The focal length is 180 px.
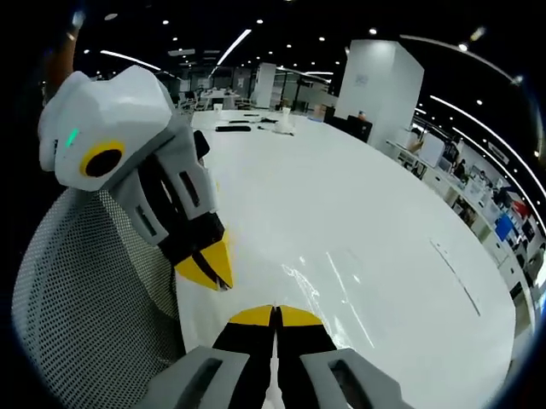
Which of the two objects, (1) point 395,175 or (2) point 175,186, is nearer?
(2) point 175,186

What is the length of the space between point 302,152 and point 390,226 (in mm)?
420

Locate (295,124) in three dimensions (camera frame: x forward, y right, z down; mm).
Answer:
(1100, 146, -621)

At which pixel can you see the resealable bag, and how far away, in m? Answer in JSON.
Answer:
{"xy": [334, 288], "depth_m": 0.234}

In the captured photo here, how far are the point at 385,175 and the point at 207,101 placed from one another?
179.84 inches

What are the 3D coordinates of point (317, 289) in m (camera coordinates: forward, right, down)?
(0.229, 0.060, 0.101)

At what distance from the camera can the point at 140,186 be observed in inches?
4.01

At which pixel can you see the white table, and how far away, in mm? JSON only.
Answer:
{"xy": [341, 196], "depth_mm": 437}

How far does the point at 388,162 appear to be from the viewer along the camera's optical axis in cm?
89.3

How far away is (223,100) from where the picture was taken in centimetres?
400.0

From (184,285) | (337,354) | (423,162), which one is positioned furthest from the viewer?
(423,162)

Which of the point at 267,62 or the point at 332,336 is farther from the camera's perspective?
the point at 267,62

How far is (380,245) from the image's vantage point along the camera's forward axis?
12.47 inches

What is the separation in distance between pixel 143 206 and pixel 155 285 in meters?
0.14

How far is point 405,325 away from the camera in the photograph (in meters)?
0.18

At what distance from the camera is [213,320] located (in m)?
0.17

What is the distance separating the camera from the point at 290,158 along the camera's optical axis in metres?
0.57

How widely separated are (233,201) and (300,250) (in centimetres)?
16.3

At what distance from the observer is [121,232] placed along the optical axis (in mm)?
168
